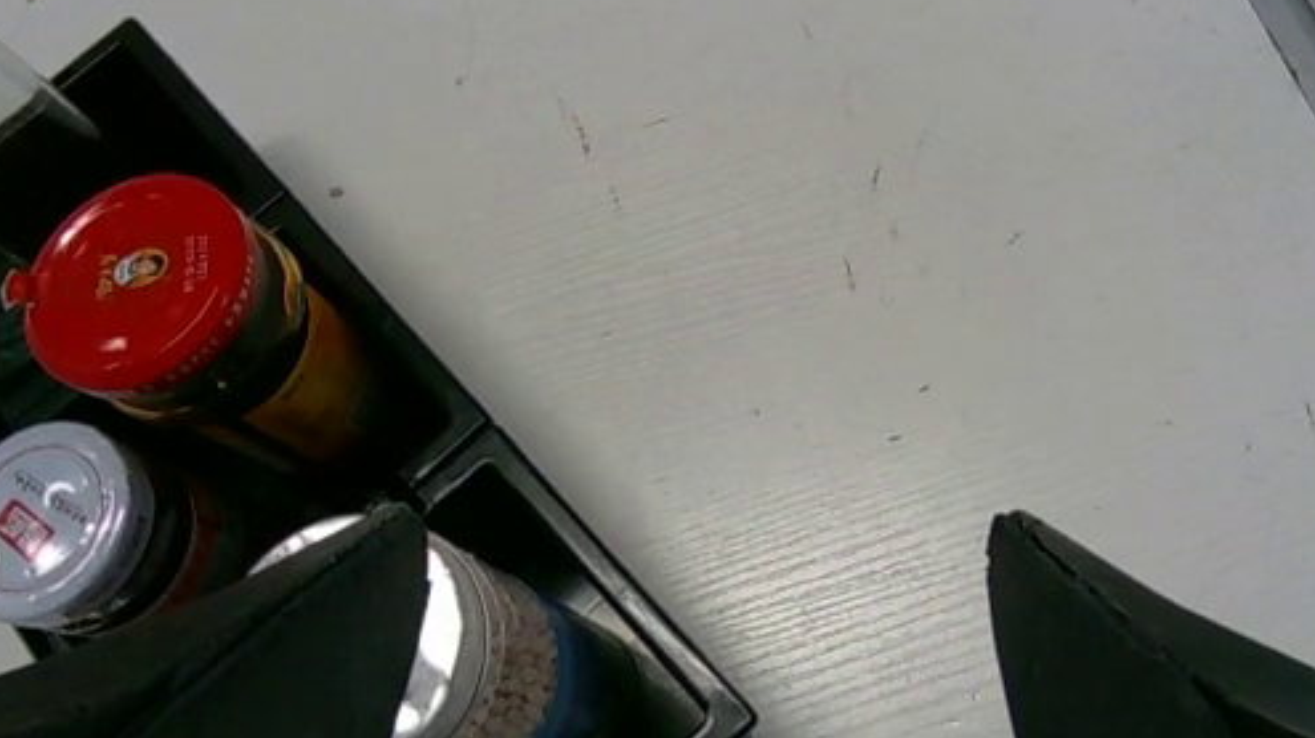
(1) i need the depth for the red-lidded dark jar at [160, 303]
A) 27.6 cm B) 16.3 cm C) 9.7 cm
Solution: A) 27.6 cm
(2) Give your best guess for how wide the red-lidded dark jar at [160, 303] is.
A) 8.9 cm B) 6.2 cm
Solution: B) 6.2 cm
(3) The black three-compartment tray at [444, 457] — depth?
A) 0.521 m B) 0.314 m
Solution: B) 0.314 m
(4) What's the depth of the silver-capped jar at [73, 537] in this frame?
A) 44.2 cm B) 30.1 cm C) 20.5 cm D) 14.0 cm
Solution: B) 30.1 cm
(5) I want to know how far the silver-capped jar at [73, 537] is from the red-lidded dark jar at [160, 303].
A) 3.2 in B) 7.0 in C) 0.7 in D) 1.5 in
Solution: A) 3.2 in
